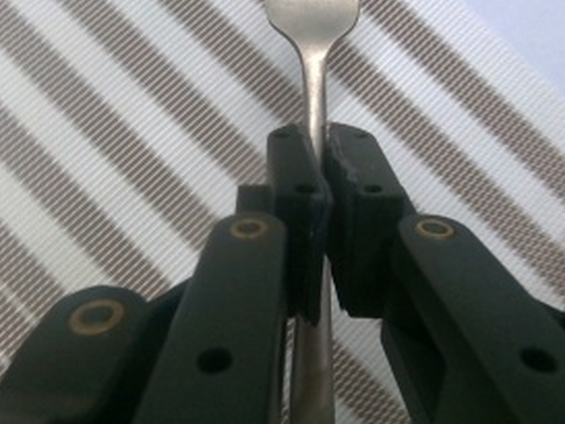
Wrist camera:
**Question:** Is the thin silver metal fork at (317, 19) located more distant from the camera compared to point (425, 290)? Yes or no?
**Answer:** yes

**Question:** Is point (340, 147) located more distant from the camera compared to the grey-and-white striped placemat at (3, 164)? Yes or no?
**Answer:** no

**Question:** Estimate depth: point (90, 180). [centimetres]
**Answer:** 13.2 centimetres

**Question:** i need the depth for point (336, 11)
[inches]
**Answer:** 4.5 inches

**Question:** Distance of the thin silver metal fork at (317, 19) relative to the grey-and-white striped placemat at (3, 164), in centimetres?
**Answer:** 10.0 centimetres

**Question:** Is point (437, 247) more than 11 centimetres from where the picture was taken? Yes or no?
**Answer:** no

